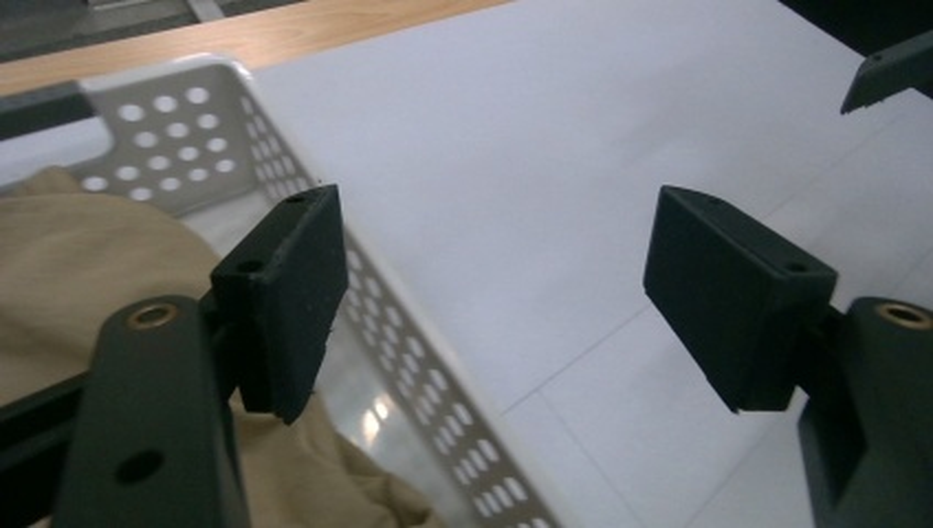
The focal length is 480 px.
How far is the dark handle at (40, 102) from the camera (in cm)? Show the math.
True size ≈ 1.6 cm
Edges: (37, 88), (48, 128)
Size in the image = sqrt((48 - 37)^2 + (128 - 88)^2) = 41 px
Distance = focal length * true size / size in the image = 480 * 1.6 / 41 = 18.7 cm
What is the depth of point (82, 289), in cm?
17.1
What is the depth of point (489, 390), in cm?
24.4
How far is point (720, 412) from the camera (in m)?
0.26
